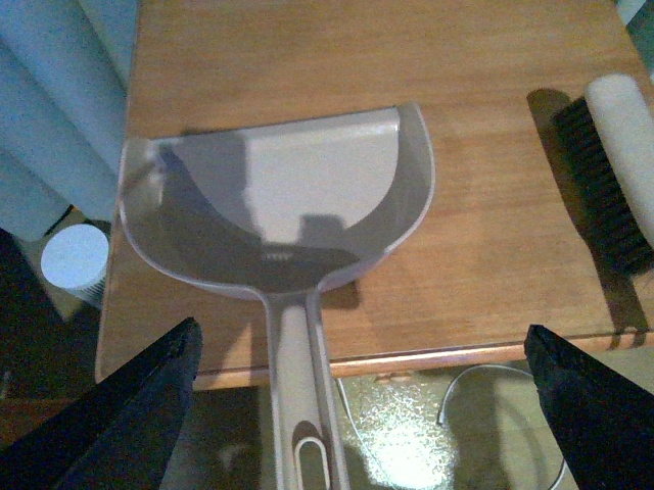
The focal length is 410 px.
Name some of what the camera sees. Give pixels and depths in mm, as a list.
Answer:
- empty dustpan (277, 204): 329 mm
- white round container (75, 260): 664 mm

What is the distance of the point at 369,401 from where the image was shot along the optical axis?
2.558 ft

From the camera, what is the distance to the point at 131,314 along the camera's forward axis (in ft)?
0.950

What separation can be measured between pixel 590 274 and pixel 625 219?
0.046 m

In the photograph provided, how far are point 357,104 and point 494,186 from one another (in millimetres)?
139

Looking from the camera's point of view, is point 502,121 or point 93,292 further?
point 93,292

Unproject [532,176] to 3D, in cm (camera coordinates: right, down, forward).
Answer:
(17.1, -6.2, 33.5)

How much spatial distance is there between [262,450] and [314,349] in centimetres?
64.3

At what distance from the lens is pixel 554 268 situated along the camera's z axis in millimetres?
304

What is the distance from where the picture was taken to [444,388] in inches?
30.88

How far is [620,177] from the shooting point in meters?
0.271

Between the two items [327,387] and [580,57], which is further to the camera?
[580,57]

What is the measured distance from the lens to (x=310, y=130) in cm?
35.2

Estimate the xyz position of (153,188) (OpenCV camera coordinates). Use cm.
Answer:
(-13.8, -5.0, 32.6)

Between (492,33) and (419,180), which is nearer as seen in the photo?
(419,180)

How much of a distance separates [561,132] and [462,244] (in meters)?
0.132

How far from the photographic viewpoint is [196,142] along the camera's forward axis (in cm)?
34.7

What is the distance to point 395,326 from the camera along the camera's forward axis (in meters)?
0.291
